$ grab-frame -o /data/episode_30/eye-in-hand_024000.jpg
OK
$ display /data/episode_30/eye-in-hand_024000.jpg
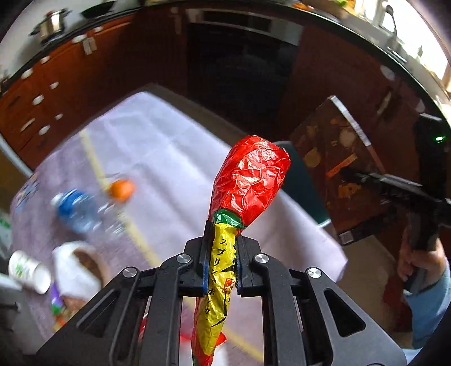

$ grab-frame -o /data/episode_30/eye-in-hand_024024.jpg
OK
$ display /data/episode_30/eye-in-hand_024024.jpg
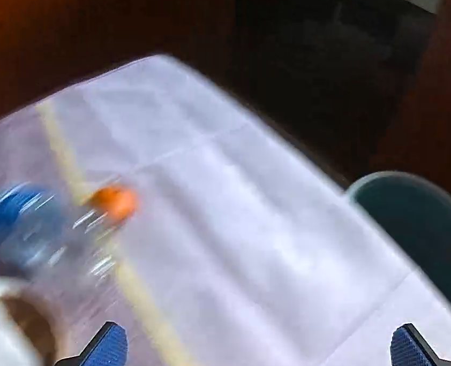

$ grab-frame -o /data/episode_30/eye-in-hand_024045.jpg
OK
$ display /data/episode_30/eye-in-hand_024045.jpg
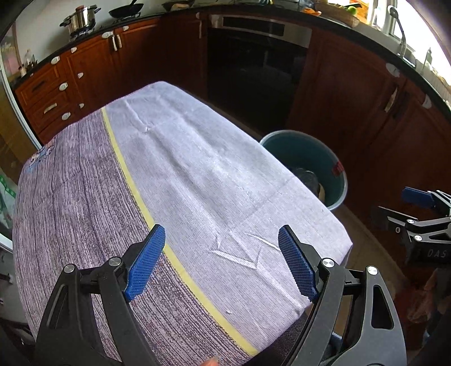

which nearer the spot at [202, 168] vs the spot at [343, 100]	The spot at [202, 168].
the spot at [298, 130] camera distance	711mm.
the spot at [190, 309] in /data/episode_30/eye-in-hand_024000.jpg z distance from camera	185mm.
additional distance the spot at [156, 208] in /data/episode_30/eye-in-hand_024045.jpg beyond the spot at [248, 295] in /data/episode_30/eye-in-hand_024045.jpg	60mm.
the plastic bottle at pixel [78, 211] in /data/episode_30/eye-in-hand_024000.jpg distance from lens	185mm.
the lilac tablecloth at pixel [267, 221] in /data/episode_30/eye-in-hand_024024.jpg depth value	301mm.
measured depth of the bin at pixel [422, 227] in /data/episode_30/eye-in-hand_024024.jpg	459mm.
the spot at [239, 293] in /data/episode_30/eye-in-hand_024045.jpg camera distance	166mm.
